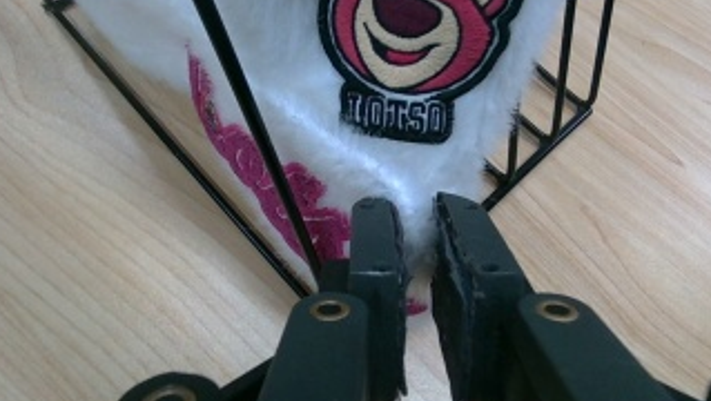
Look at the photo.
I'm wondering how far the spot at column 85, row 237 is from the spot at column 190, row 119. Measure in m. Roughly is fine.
The distance is about 0.06 meters.
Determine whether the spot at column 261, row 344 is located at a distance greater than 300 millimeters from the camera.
No.
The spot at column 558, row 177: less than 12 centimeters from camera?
No.
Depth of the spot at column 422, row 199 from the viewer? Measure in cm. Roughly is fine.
Close to 11 centimeters.
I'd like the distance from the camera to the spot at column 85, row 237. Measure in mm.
It's 173 millimeters away.
